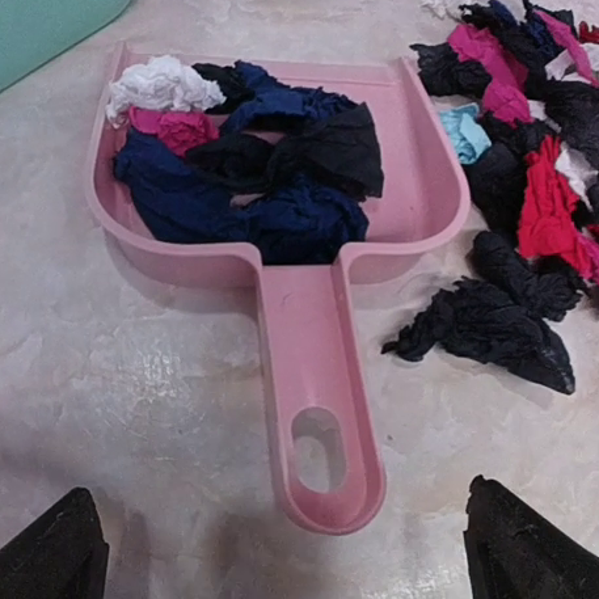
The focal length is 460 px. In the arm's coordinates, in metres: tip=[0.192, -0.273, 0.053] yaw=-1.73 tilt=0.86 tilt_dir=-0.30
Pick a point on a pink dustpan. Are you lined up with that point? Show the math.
Pink dustpan: at (309, 350)
Spot straight below the gripper: (260, 500)
Offset right in the picture ≈ 0.011 m
Offset up in the picture ≈ 0.044 m
Picture right, in the arm's axes = (cos(yaw), sin(yaw)) = (cos(-1.73), sin(-1.73)) = (-0.159, -0.987)
Picture up, in the arm's axes = (-sin(yaw), cos(yaw)) = (0.987, -0.159)
Move = offset right × picture right + offset up × picture up = 0.011 × (-0.159, -0.987) + 0.044 × (0.987, -0.159) = (0.042, -0.018) m
Goal = tip + move = (0.192, -0.273) + (0.042, -0.018) = (0.234, -0.291) m
Distance to move = √(0.042² + (-0.018)²) = 0.046 m
Lined up (within 0.02 m)? 0.046 ≥ 0.02, so no
